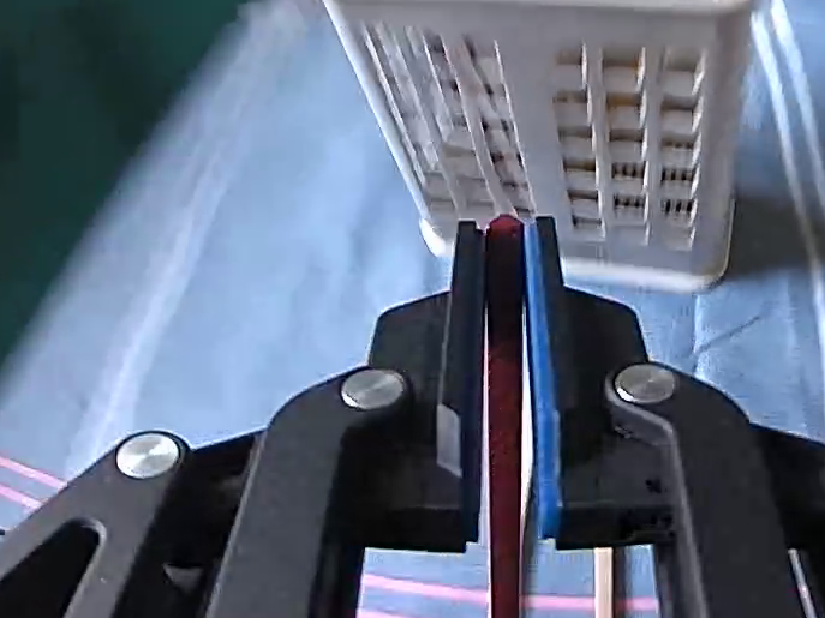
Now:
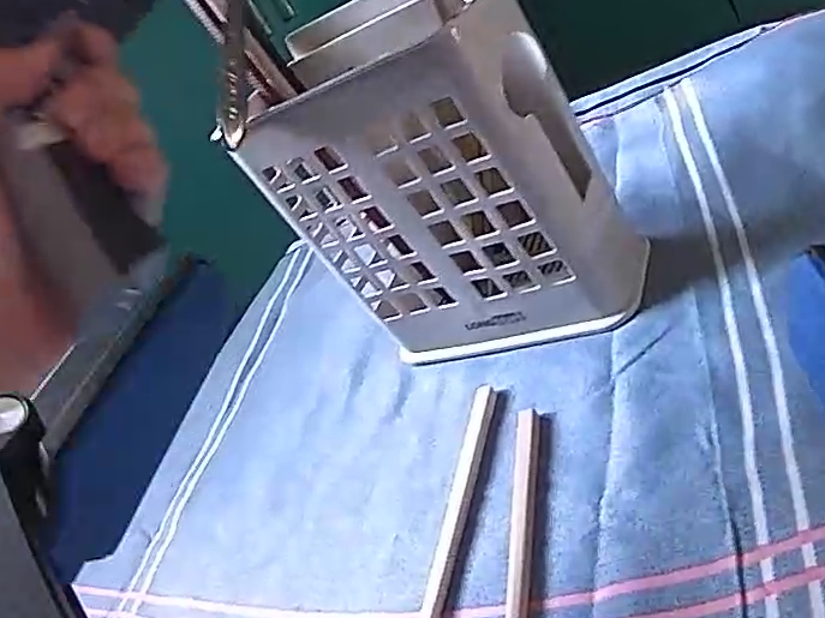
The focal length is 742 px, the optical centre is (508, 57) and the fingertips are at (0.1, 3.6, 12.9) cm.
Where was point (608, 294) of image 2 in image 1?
[704, 258]
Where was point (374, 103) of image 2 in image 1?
[594, 29]
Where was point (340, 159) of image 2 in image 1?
[494, 53]
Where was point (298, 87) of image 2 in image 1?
out of view
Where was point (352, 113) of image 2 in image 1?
[558, 27]
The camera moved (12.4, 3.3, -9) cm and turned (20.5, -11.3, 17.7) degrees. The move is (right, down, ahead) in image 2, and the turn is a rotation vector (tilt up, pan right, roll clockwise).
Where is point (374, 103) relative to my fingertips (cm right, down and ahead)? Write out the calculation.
In image 1: (594, 29)
Lens distortion: small
Corrected for the turn = (594, 29) rotated by (-20.5, 11.3, -17.7) degrees = (784, 252)
Parallax in x = 784 - 374 = 410 px
Pixels from centre = 784 - 508 = 276 px
Depth = (focal length * move right - pixels from centre * move ahead) / parallax = (742 * 12.4 - 276 * (-9)) / 410 = (9200.8 - (-2484)) / 410 = 11684.8 / 410 = 28.5 cm
Right of the camera = (x - centre x) * depth / focal length = (374 - 508) * 28.5 / 742 = -5.1 cm
Down from the camera = (y - centre y) * depth / focal length = (103 - 57) * 28.5 / 742 = 1.8 cm
From the fingertips = (right, down, depth) - fingertips = (-5.1, 1.8, 28.5) - (0.1, 3.6, 12.9) = (-5.2, -1.8, 15.6) cm
Between the fingers? no
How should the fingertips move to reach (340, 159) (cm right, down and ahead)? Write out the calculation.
In image 1: (494, 53)
Lens distortion: small
Corrected for the turn = (494, 53) rotated by (-20.5, 11.3, -17.7) degrees = (688, 309)
Parallax in x = 688 - 340 = 348 px
Pixels from centre = 688 - 508 = 180 px
Depth = (focal length * move right - pixels from centre * move ahead) / parallax = (742 * 12.4 - 180 * (-9)) / 348 = (9200.8 - (-1620)) / 348 = 10820.8 / 348 = 31.1 cm
Right of the camera: about -7.2 cm
Down from the camera: about 4.4 cm
From the fingertips = (right, down, depth) - fingertips = (-7.2, 4.4, 31.1) - (0.1, 3.6, 12.9) = (-7.3, 0.8, 18.2) cm
Between the fingers? no
